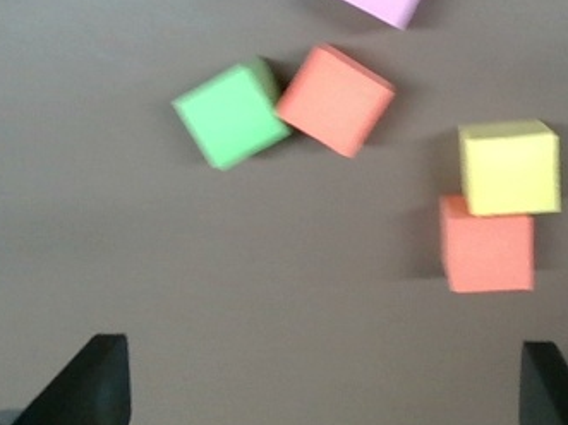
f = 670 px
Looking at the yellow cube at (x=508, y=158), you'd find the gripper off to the left in this shot.
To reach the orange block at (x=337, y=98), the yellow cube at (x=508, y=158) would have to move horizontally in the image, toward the left.
